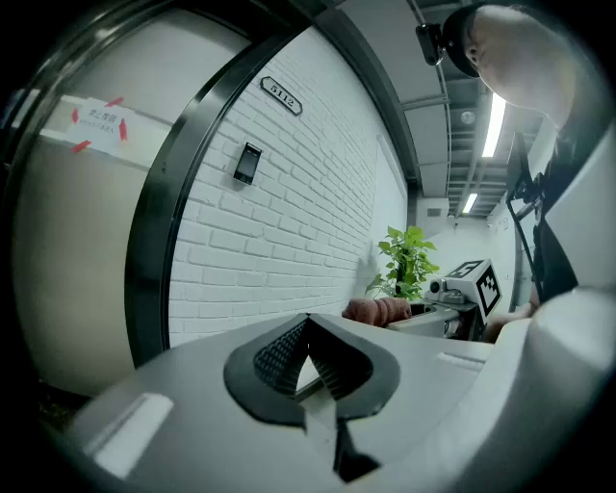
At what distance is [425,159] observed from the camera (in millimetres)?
1969

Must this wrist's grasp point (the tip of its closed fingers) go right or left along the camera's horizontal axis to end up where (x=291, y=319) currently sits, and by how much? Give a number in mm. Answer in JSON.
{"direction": "left", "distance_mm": 21}

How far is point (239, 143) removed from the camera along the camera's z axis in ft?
1.459

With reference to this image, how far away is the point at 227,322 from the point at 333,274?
69.5cm

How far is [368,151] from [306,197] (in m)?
1.086

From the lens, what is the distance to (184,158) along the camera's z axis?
30.1cm

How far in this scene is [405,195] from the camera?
280.0cm

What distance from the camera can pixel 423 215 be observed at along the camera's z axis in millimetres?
3199

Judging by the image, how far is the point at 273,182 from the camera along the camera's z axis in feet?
1.888

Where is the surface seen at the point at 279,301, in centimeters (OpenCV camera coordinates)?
(-14.0, 27.1, 66.2)

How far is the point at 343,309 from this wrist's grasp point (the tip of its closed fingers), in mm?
1185

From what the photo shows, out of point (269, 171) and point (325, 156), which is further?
point (325, 156)

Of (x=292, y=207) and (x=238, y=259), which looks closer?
(x=238, y=259)

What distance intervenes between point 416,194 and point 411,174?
56.5 cm

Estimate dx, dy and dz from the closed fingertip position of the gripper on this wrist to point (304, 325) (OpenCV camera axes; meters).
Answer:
(-0.011, 0.005, -0.012)

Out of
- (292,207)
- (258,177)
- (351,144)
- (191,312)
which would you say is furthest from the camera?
(351,144)

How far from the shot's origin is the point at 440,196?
9.534ft

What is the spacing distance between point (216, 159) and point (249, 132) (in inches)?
7.32

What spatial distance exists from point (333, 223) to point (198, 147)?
0.780 m

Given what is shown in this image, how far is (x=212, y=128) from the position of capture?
1.129ft

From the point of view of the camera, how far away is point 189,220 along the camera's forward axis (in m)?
0.371

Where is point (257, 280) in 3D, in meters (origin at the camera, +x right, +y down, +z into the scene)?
(-0.211, 0.145, 0.568)

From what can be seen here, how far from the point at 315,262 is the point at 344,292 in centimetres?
47.7

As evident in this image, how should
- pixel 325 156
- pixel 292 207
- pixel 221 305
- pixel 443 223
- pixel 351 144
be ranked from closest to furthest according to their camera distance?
pixel 221 305 → pixel 292 207 → pixel 325 156 → pixel 351 144 → pixel 443 223

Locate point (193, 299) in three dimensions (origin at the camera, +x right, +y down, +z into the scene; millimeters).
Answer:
(-382, 182, 393)

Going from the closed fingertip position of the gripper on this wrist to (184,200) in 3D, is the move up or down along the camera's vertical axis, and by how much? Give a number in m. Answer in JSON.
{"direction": "up", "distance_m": 0.185}

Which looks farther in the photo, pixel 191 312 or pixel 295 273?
pixel 295 273
